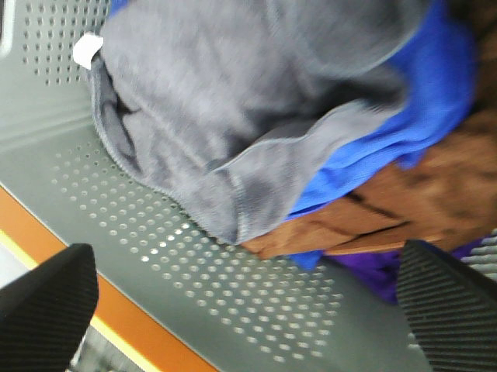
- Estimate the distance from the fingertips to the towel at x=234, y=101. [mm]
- 162 millimetres.
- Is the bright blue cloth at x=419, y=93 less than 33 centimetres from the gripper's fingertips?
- Yes.
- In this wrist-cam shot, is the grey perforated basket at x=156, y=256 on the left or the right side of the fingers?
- Left.
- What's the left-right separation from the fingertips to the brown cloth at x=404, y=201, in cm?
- Right by 10.3 centimetres.
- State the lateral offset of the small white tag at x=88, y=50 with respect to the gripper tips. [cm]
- Left by 12.1 centimetres.
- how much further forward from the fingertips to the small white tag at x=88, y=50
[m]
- 0.216 metres.
